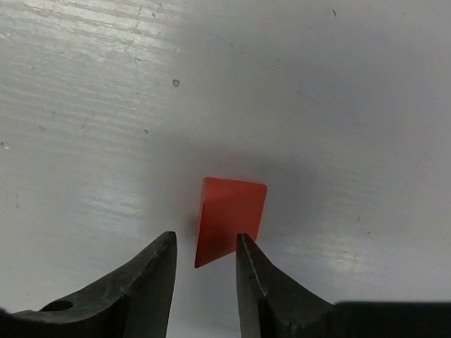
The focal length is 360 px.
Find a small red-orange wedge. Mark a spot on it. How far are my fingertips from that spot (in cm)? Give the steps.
Where the fingertips would meet: at (204, 242), depth ≈ 14.9 cm
Small red-orange wedge: at (229, 217), depth ≈ 15.0 cm
Forward = object depth - fingertip depth = 15.0 - 14.9 = 0.1 cm
Right of the fingertips ≈ 1.0 cm
Down from the fingertips ≈ -1.0 cm
Distance = √(forward² + right² + down²) = √(0.1² + 1.0² + (-1.0)²) = 1.4 cm
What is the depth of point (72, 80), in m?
0.14
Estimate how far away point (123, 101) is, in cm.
14.3
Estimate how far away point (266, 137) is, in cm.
15.1
